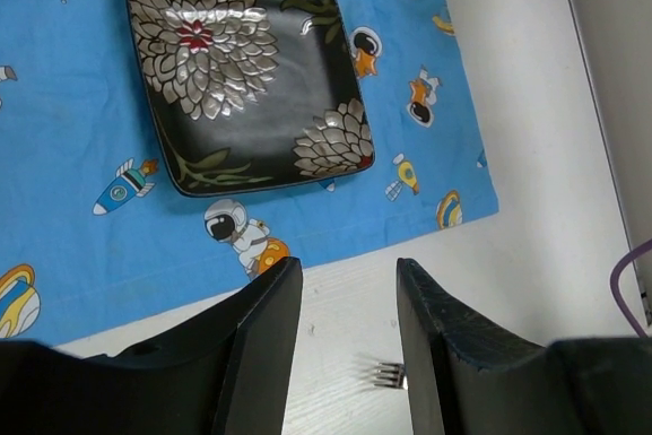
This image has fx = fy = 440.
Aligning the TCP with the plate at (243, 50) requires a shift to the left.
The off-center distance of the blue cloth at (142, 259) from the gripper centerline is 0.16 meters left.
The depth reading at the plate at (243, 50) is 0.39 meters.
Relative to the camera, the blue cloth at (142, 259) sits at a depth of 0.33 meters.
